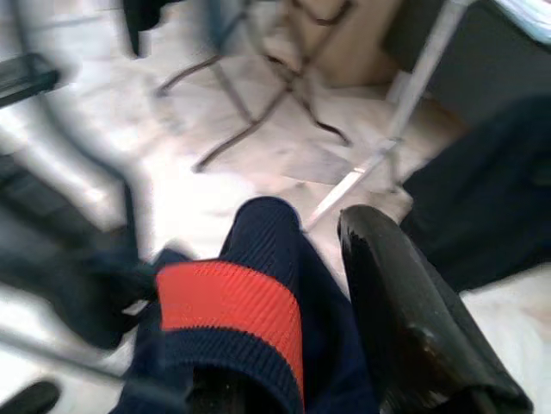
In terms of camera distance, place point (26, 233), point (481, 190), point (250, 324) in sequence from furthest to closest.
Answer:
point (481, 190) → point (26, 233) → point (250, 324)

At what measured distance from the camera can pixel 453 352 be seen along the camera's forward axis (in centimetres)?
6.2

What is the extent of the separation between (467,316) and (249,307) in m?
0.042

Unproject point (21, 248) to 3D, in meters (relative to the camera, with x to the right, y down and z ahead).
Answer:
(-0.138, 0.025, 0.187)

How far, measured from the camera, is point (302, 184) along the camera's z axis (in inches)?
45.83

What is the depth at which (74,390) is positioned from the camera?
72.5cm

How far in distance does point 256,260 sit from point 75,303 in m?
0.170

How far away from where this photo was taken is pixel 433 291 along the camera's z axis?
0.209 ft

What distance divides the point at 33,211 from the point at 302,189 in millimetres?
986

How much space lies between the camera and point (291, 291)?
6.8 cm

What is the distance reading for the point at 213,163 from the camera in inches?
44.60

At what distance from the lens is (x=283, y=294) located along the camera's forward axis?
0.065 metres

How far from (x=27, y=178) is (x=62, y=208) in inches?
0.96

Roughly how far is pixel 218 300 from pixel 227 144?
3.403ft

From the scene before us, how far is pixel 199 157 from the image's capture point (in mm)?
1137

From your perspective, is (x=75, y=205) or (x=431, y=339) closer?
(x=431, y=339)

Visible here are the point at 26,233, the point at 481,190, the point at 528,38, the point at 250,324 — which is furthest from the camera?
the point at 528,38

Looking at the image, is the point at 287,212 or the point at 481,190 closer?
the point at 287,212

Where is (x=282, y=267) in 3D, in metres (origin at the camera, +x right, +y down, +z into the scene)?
(0.001, 0.013, 0.071)

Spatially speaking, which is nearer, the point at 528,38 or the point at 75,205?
the point at 75,205

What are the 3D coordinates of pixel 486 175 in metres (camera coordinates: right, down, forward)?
(0.354, -0.045, 0.583)

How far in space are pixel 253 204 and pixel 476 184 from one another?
2.011 ft

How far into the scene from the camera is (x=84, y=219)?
8.21 inches
